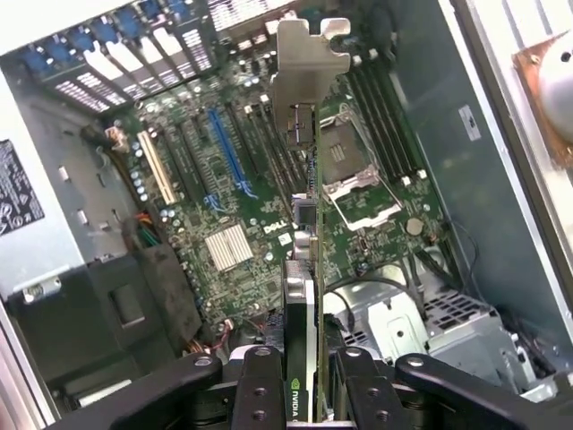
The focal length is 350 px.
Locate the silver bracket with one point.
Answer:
[309, 63]

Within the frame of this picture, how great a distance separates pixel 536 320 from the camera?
0.32 metres

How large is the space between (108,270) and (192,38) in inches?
8.65

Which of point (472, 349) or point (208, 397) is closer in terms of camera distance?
point (208, 397)

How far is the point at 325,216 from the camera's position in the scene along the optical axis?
41.2 cm

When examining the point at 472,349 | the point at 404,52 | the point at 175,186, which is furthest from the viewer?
the point at 175,186

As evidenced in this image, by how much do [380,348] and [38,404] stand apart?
0.28m

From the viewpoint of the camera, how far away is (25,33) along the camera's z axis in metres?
0.25

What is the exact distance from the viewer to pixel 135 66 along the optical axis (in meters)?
0.33

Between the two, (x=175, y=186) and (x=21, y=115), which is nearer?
(x=21, y=115)

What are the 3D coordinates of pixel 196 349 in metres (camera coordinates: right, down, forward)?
(-0.087, 0.128, 0.344)

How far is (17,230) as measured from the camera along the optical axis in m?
0.26

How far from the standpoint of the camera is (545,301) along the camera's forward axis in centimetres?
28.9

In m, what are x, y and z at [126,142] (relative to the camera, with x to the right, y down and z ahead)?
(-0.181, -0.086, 0.398)

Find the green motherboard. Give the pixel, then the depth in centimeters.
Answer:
[225, 216], 40.7 centimeters

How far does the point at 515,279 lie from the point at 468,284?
101 millimetres

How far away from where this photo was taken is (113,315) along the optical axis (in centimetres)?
26.7

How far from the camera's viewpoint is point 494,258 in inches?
13.65

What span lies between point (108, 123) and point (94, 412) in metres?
0.40
